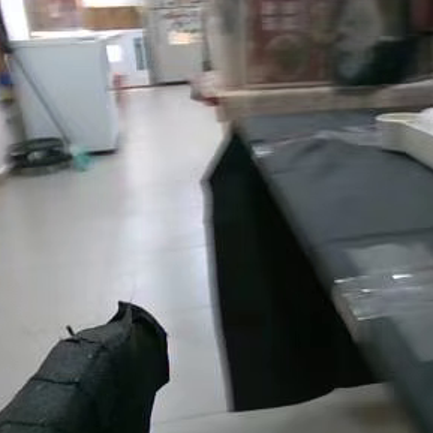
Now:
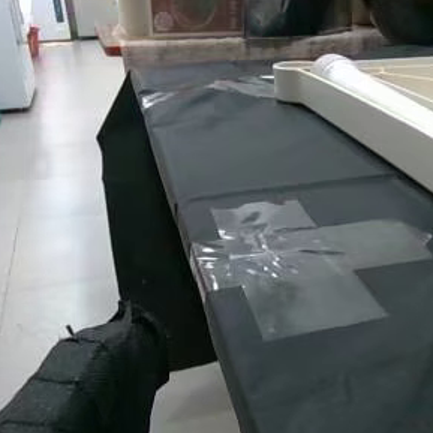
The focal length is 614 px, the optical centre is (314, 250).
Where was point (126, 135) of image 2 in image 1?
[227, 179]
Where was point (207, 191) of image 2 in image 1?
[338, 232]
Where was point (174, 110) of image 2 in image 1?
[288, 158]
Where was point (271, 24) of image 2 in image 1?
[359, 74]
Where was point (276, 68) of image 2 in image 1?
[380, 120]
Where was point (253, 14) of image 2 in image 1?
[342, 65]
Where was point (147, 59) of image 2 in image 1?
[243, 107]
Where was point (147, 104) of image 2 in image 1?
[260, 152]
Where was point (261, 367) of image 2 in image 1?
[426, 384]
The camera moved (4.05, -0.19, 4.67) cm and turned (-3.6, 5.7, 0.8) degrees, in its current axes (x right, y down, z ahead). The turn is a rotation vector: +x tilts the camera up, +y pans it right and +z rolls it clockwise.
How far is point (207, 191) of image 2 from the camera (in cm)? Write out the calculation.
Match in image 1: (338, 232)
Lens distortion: small
Without the rotation = (338, 232) rotated by (3.6, -5.7, -0.8) degrees = (276, 193)
Shift in x = 276 - 207 = 69 px
Pixels from centre = 276 - 314 = -38 px
Depth = (focal length * move right - pixels from centre * move ahead) / shift = (614 * 4.05 - (-38) * 4.67) / 69 = (2486.7 - (-177.46)) / 69 = 2664.16 / 69 = 38.6 cm
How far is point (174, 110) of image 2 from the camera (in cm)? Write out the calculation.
Match in image 1: (288, 158)
Lens distortion: small
Without the rotation = (288, 158) rotated by (3.6, -5.7, -0.8) degrees = (224, 118)
Shift in x = 224 - 174 = 50 px
Pixels from centre = 224 - 314 = -90 px
Depth = (focal length * move right - pixels from centre * move ahead) / shift = (614 * 4.05 - (-90) * 4.67) / 50 = (2486.7 - (-420.3)) / 50 = 2907 / 50 = 58.1 cm
